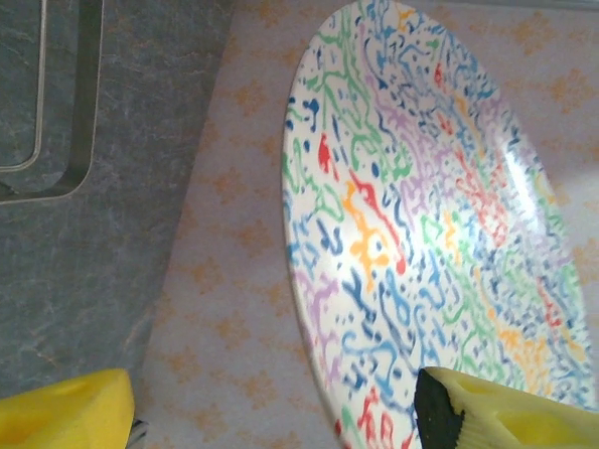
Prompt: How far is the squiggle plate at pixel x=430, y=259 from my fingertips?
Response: ~9.9 centimetres

